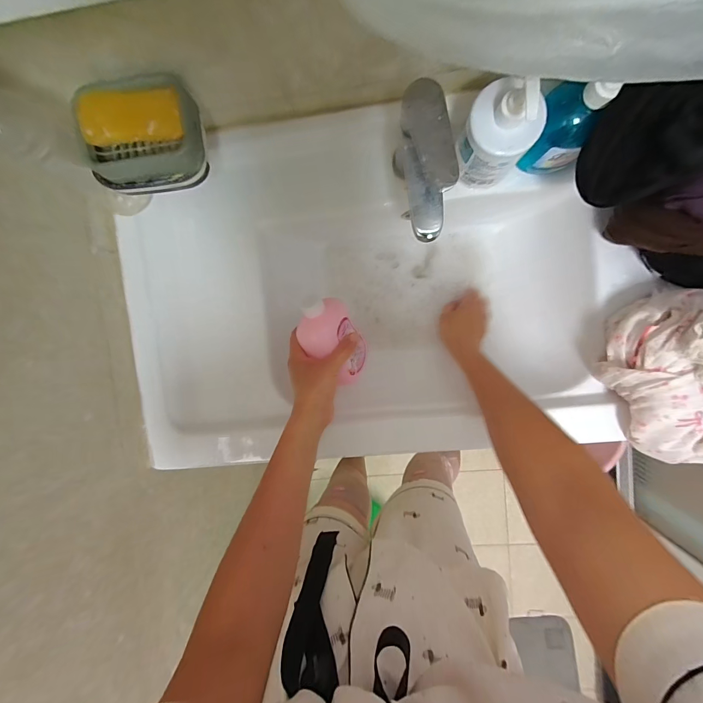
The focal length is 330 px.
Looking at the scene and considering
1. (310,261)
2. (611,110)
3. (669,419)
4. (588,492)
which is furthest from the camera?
(310,261)

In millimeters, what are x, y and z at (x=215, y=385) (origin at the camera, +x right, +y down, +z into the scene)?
(-236, 59, 583)

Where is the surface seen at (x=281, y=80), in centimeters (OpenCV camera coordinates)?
(-8.0, -31.1, 38.5)

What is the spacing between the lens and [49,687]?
349 millimetres

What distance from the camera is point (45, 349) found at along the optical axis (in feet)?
1.25

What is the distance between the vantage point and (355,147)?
0.49m

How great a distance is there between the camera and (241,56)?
0.36 meters

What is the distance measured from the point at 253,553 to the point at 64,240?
43.7 centimetres

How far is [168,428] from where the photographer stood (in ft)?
1.72

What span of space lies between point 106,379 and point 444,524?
1.876 feet

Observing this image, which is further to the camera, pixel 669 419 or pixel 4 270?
pixel 669 419

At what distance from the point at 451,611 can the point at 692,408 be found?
14.24 inches

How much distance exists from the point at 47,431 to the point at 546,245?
2.311 ft

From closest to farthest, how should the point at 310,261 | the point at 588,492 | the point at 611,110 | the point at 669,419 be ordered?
the point at 588,492 < the point at 611,110 < the point at 669,419 < the point at 310,261

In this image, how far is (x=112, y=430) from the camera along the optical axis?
18.03 inches

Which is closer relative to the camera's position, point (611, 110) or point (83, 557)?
point (611, 110)

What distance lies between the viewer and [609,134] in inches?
13.37

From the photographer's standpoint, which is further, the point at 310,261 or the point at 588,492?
the point at 310,261

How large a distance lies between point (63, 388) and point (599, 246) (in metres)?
0.71

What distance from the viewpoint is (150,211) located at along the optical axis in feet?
1.66

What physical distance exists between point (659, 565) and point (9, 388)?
573 mm

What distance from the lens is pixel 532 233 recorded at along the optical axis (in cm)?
52.9

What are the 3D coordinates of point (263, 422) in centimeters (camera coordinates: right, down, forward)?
(-17.2, 13.8, 65.2)
